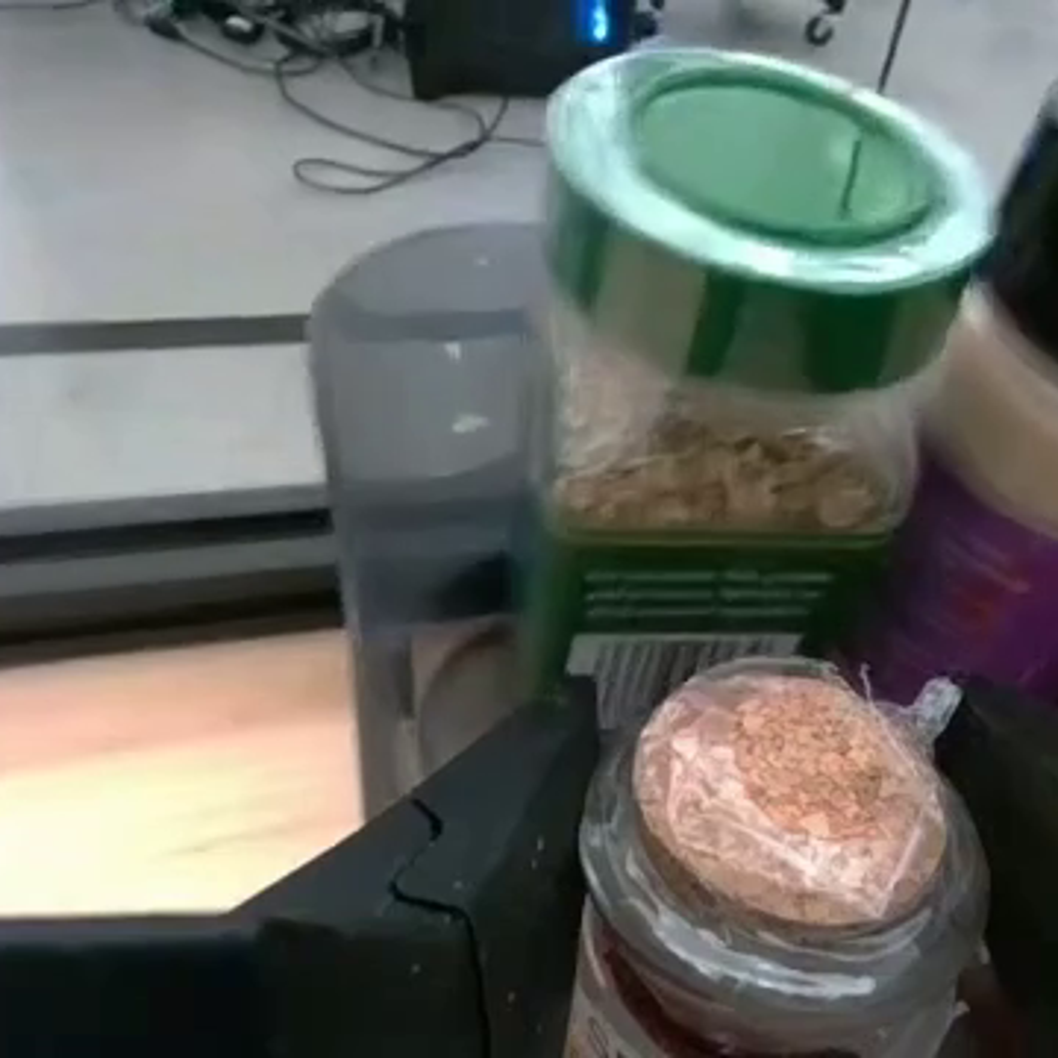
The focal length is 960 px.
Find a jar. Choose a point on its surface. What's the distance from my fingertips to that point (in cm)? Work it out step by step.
Where the fingertips would meet: at (760, 705), depth ≈ 11.0 cm
Jar: at (765, 207), depth ≈ 8.3 cm
Ahead = object depth − fingertip depth = 8.3 − 11.0 = -2.7 cm
Right of the fingertips ≈ -0.2 cm
Down from the fingertips ≈ -4.8 cm
Total distance = √(ahead² + right² + down²) = √((-2.7)² + (-0.2)² + (-4.8)²) = 5.5 cm
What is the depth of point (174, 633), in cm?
16.6
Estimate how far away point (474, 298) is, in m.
0.124
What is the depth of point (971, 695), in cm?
9.7
